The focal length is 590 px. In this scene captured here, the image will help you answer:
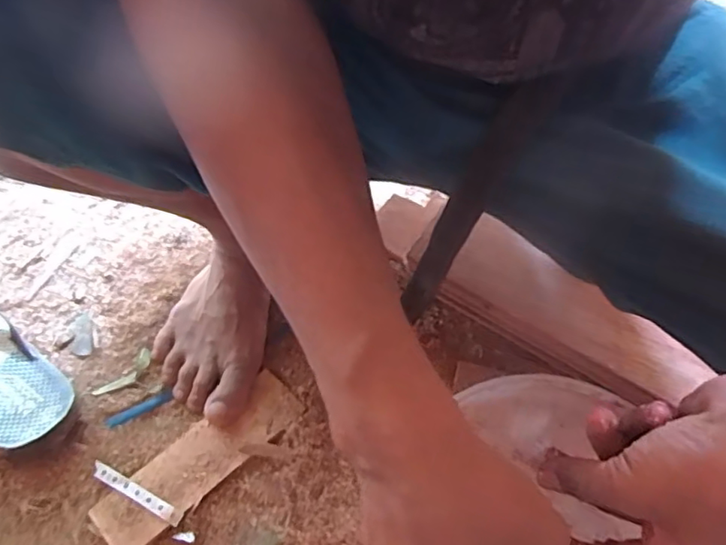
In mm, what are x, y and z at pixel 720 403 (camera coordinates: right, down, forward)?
(164, 61, 282)

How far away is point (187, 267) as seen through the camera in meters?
0.598

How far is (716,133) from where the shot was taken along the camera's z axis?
347 mm

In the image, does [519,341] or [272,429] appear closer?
[272,429]

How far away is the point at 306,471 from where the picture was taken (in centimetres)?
50.0

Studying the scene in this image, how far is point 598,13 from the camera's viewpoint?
0.265 meters

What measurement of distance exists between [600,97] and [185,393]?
409mm

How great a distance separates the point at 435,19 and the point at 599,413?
0.705 ft

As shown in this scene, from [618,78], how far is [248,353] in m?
0.363

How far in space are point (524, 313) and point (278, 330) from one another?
0.778 ft

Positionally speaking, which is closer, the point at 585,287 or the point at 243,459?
the point at 243,459

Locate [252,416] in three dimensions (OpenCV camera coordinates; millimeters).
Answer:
(-100, 130, 520)

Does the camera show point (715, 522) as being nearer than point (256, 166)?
No

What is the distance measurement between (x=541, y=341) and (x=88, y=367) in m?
0.429

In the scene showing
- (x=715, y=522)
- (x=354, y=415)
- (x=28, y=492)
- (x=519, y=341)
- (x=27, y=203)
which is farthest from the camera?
(x=27, y=203)

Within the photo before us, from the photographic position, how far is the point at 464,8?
0.275 metres

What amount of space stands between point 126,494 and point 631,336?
47.0 cm

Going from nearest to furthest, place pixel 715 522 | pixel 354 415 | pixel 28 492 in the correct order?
1. pixel 354 415
2. pixel 715 522
3. pixel 28 492

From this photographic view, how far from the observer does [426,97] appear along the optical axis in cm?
36.2

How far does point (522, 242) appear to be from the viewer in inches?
23.28

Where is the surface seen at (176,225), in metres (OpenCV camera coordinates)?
(-0.202, -0.050, 0.625)

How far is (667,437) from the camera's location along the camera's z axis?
11.24 inches

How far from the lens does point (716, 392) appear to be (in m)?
0.290
